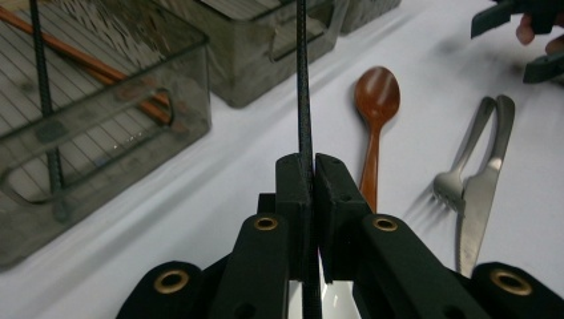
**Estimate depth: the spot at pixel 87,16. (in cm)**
26 cm

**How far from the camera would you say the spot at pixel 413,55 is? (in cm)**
33 cm

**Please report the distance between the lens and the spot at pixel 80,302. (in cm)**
15 cm

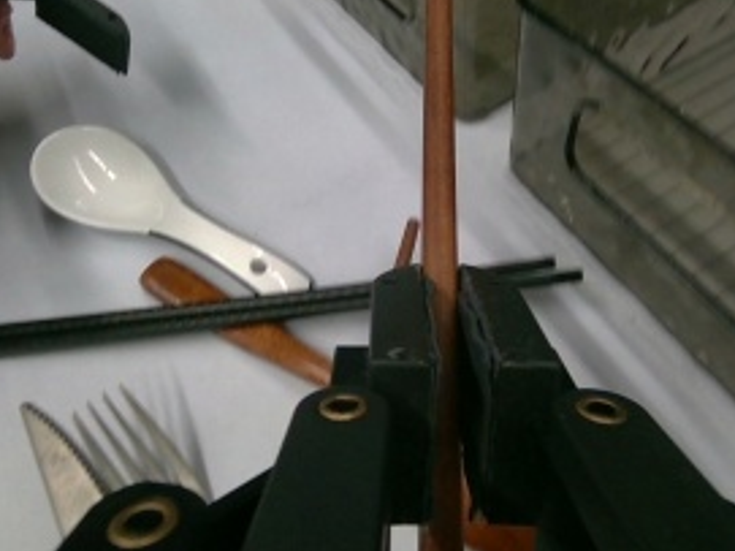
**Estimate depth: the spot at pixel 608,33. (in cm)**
21 cm

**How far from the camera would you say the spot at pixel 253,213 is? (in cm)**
24 cm

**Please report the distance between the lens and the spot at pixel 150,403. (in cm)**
21 cm

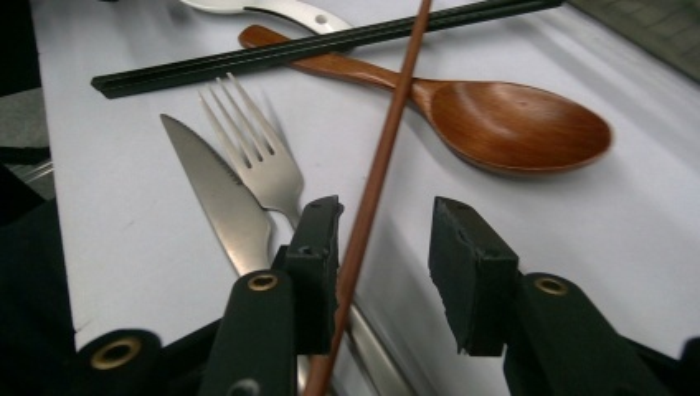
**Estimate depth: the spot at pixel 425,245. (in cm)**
13 cm

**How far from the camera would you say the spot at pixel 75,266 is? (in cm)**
15 cm

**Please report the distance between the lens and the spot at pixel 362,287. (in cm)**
13 cm

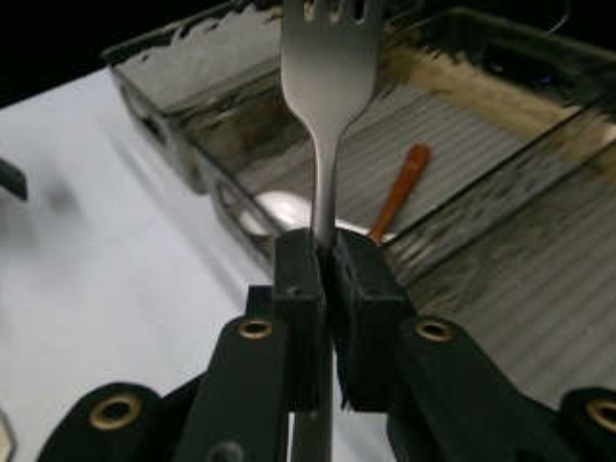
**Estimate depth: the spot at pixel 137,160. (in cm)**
38 cm

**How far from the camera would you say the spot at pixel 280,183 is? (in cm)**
34 cm

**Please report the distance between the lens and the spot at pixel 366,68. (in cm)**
9 cm

